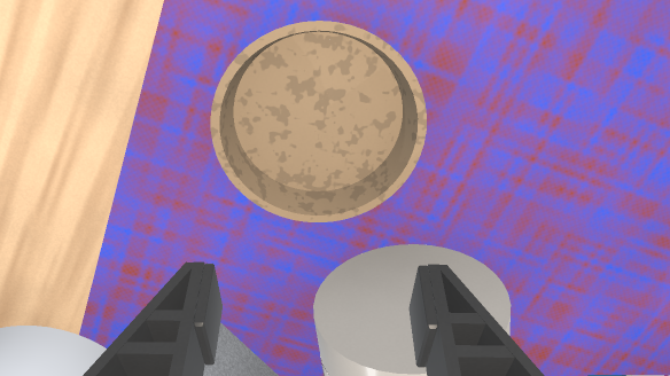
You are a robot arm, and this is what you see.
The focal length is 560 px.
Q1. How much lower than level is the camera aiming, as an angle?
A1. 62 degrees.

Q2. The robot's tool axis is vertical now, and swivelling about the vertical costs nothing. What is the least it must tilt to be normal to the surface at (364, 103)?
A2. 0 degrees.

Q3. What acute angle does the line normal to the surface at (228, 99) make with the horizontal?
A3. 15 degrees.

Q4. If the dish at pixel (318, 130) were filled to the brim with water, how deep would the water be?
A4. 11mm.

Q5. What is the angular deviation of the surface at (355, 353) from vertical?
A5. 0 degrees.

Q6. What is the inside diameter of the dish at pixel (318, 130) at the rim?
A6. 56mm.

